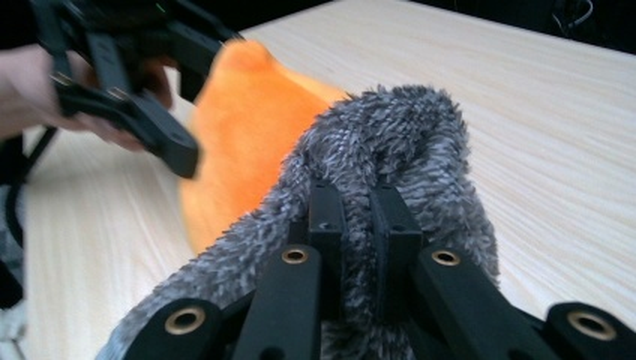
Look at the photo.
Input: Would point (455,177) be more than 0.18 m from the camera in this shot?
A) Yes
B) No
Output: B) No
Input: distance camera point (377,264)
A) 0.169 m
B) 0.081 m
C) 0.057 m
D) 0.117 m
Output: B) 0.081 m
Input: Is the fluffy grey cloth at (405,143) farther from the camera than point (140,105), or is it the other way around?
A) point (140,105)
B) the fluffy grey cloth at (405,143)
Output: A) point (140,105)
